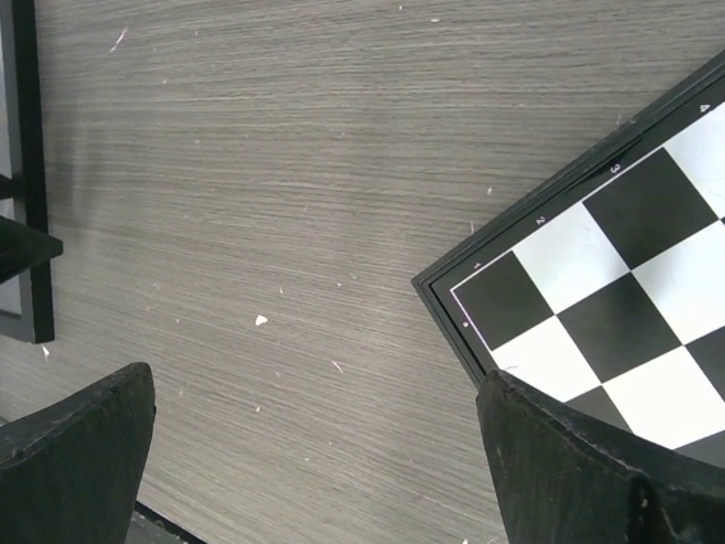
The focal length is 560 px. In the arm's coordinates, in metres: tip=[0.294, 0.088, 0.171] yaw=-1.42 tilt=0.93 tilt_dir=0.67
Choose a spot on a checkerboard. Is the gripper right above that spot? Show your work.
Checkerboard: pixel (673, 304)
Spot straight below the gripper: (480, 327)
Gap right in the image: about 0.079 m
Gap up in the image: about 0.014 m
Image right, in the arm's axes = (cos(yaw), sin(yaw)) = (cos(-1.42), sin(-1.42)) = (0.150, -0.989)
Image up, in the arm's axes = (-sin(yaw), cos(yaw)) = (0.989, 0.150)
Move = gap right * image right + gap up * image up = 0.079 * (0.150, -0.989) + 0.014 * (0.989, 0.150) = (0.026, -0.076) m
New position = tip + move = (0.294, 0.088) + (0.026, -0.076) = (0.320, 0.012) m
Distance to move = sqrt(0.026^2 + (-0.076)^2) = 0.080 m
Lined up (within 0.02 m)? 0.080 >= 0.02, so no
